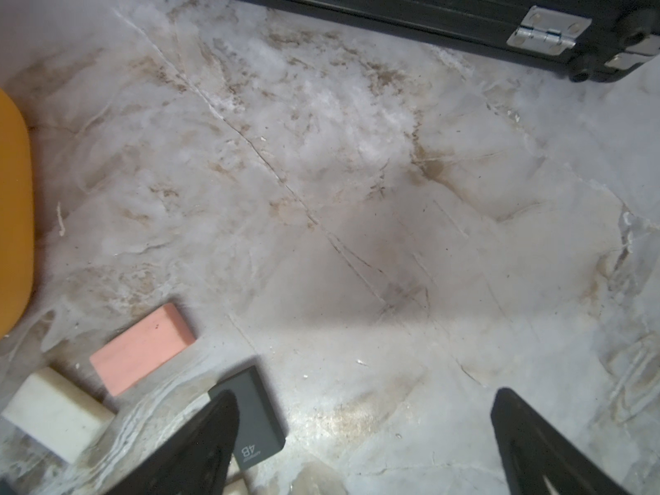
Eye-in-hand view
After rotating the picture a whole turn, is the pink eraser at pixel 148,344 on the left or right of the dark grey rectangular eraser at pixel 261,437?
left
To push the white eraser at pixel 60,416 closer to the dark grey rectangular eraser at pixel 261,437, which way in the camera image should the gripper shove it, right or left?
right
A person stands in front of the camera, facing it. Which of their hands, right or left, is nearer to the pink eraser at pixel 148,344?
right
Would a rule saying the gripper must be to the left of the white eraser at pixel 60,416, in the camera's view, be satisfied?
no
